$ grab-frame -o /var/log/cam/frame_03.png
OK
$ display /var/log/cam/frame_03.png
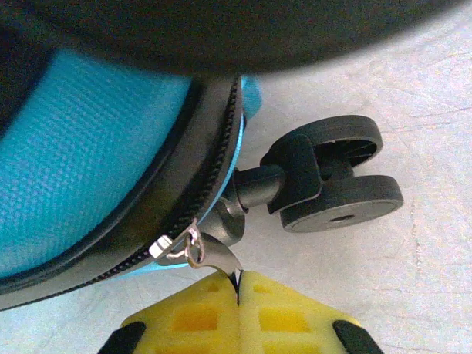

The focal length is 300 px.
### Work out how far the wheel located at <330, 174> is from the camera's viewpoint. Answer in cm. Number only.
13.3

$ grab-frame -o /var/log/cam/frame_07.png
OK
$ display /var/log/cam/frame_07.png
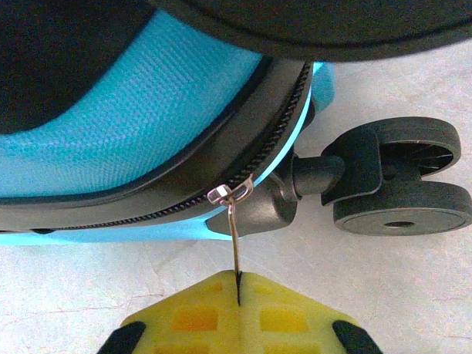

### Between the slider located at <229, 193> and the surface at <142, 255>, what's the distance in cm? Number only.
16.5

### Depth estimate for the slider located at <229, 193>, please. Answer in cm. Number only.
8.6

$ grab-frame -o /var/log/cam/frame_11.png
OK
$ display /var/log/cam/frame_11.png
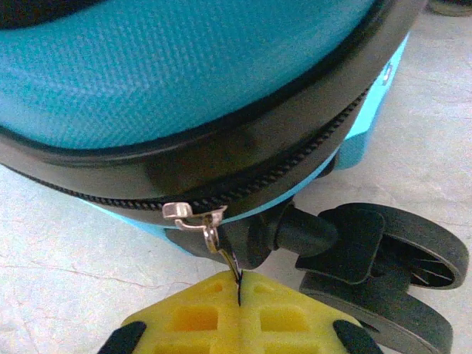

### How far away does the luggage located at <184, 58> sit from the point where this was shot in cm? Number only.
5.0

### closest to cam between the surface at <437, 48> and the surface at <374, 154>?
surface at <374, 154>

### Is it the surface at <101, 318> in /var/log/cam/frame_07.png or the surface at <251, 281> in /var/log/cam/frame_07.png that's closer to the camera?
surface at <251, 281> in /var/log/cam/frame_07.png

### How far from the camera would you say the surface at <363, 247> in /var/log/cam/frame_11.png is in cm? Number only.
11.2

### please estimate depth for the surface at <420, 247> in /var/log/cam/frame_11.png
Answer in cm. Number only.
11.1

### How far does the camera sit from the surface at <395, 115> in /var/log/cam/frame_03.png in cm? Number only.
18.3

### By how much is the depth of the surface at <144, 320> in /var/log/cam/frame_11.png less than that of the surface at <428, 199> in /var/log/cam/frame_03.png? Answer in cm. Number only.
10.1

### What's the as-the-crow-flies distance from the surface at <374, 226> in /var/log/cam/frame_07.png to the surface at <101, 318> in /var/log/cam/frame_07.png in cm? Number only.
19.9

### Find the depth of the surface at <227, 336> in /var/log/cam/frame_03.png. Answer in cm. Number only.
5.9

